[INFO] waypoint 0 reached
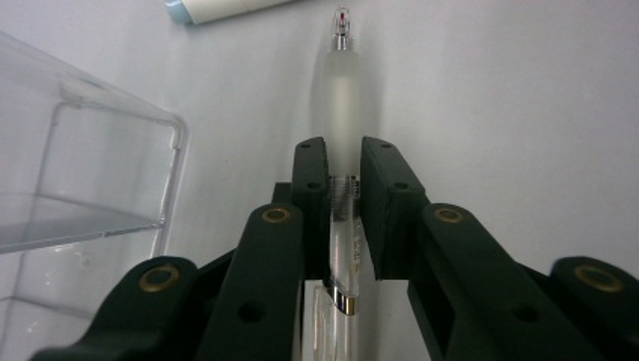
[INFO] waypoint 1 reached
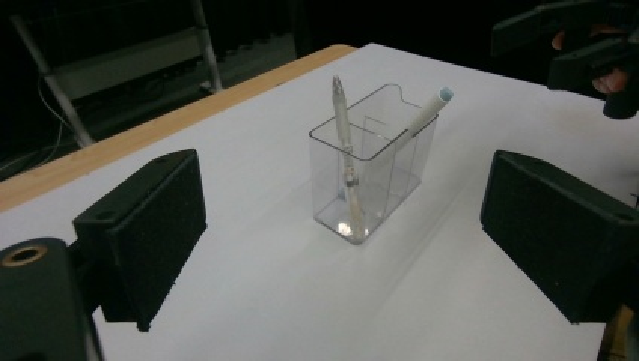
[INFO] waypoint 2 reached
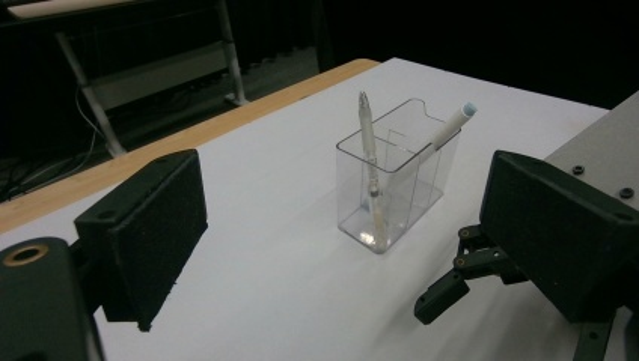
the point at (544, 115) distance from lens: 51 cm
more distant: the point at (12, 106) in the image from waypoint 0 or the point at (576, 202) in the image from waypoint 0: The point at (12, 106) in the image from waypoint 0
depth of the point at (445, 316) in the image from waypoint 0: 7 cm
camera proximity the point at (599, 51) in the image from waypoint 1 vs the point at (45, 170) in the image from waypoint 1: The point at (599, 51) in the image from waypoint 1
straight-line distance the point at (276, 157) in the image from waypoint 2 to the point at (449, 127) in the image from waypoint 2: 24 cm
